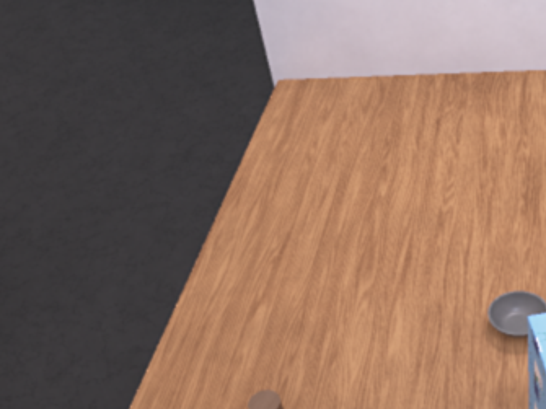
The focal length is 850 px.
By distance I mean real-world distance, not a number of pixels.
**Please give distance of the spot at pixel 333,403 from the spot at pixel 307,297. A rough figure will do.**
8in.

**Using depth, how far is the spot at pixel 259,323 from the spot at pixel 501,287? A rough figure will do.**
13in.

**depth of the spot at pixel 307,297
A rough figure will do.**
46in.

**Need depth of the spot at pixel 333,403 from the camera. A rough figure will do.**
40in.

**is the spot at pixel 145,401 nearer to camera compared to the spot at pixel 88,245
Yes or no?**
Yes.

